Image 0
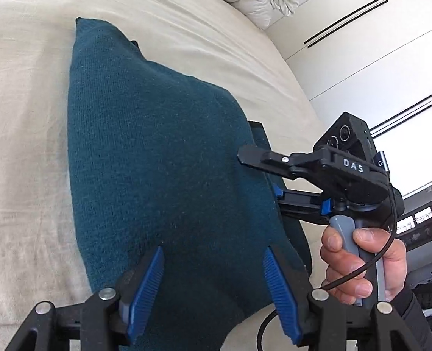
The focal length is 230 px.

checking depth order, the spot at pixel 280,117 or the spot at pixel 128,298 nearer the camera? Between the spot at pixel 280,117 and the spot at pixel 128,298, the one more in the foreground is the spot at pixel 128,298.
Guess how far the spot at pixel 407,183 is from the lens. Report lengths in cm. The distance between the camera and the spot at pixel 407,183 comes out to 131.6 cm.
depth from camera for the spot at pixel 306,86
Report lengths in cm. The spot at pixel 306,86 sits 196.0 cm from the camera.
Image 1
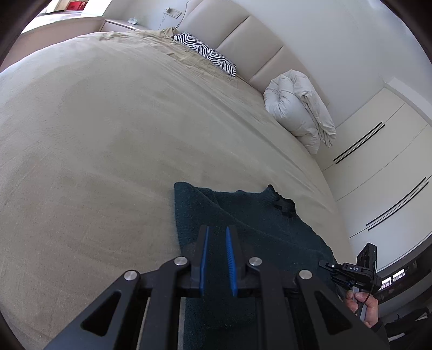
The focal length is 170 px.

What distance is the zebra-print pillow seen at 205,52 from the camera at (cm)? The camera is separated from the zebra-print pillow seen at 205,52 by 98.5 cm.
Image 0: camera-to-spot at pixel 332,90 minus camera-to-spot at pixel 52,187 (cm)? Behind the spot at pixel 52,187, at a greater camera distance, sits the spot at pixel 332,90, by 164.7 cm.
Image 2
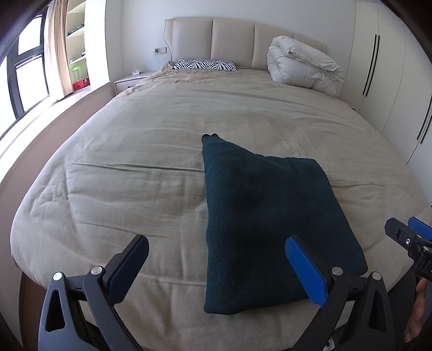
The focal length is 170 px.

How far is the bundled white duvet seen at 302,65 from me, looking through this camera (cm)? From the viewpoint of this photo, the bundled white duvet seen at 302,65 is 98.0 cm away.
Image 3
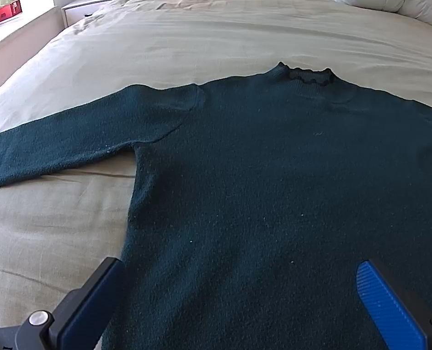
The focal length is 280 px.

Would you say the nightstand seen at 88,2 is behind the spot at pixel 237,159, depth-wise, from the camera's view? yes
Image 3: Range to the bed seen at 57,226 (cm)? The bed seen at 57,226 appears at a camera distance of 25.9 cm.
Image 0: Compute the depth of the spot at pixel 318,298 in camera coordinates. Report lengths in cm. As far as I can tell, the spot at pixel 318,298 is 6.7 cm from the camera.
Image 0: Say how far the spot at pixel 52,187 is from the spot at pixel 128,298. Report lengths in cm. The distance from the spot at pixel 52,187 to the spot at pixel 128,298 is 10.8 cm.
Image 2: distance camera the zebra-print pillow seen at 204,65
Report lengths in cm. The zebra-print pillow seen at 204,65 appears at a camera distance of 132.1 cm.
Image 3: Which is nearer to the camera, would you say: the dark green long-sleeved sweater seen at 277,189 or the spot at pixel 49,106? Of the dark green long-sleeved sweater seen at 277,189 and the spot at pixel 49,106, the lower depth value goes to the dark green long-sleeved sweater seen at 277,189.
